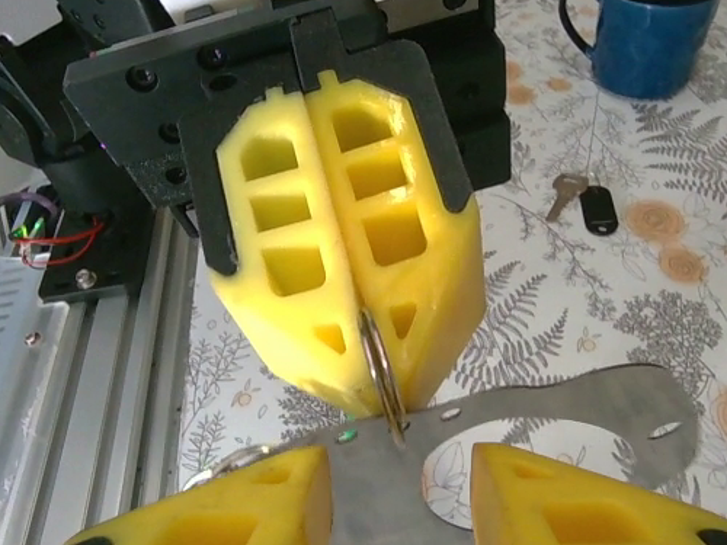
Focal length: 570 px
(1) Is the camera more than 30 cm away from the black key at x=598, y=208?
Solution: yes
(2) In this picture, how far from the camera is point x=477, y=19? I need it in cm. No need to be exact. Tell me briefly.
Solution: From where the picture was taken, point x=477, y=19 is about 14 cm away.
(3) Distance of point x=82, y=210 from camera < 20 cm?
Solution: no
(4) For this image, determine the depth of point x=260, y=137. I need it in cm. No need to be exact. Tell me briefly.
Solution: In this image, the depth of point x=260, y=137 is roughly 11 cm.
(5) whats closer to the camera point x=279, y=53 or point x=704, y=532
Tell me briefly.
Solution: Point x=279, y=53 and point x=704, y=532 differ in depth, and the closer of them is point x=704, y=532.
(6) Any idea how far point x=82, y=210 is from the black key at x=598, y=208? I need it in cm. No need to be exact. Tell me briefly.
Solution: Straight-line distance, point x=82, y=210 to the black key at x=598, y=208: 37 cm.
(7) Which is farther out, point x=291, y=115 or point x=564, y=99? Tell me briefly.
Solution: Of point x=291, y=115 and point x=564, y=99, the camera is farther from point x=564, y=99.
